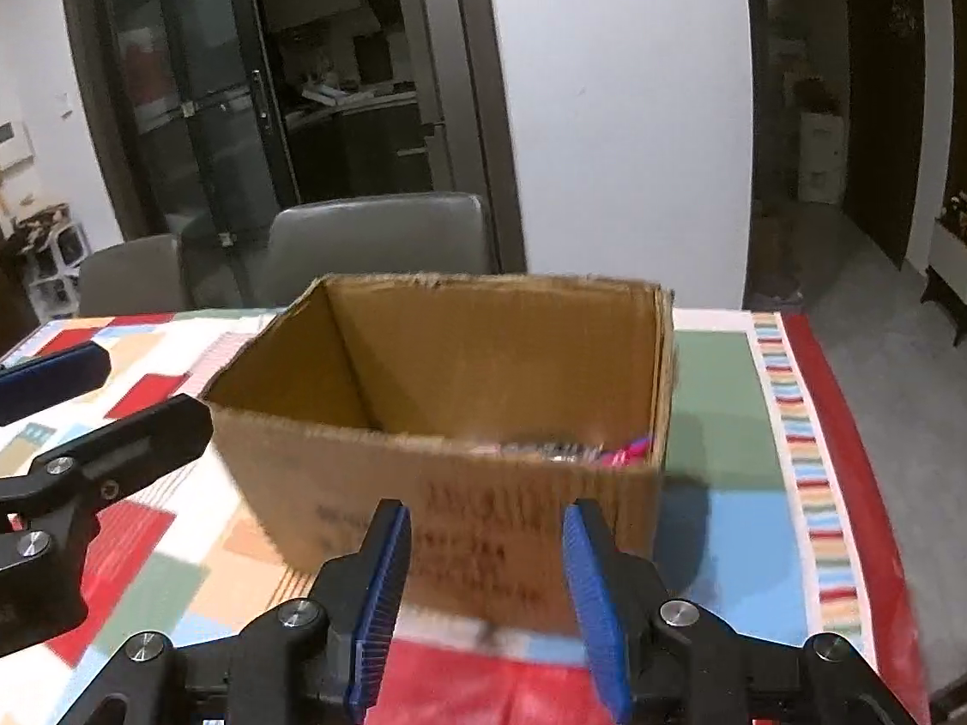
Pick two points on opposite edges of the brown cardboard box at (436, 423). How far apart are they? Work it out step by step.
Real size: about 19.9 cm
Edge pixels: (422, 604), (448, 276)
Size in the image = sqrt((448 - 422)^2 + (604 - 276)^2) = 329 px
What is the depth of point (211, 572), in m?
0.338
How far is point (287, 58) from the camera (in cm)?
324.6
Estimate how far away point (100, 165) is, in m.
1.505
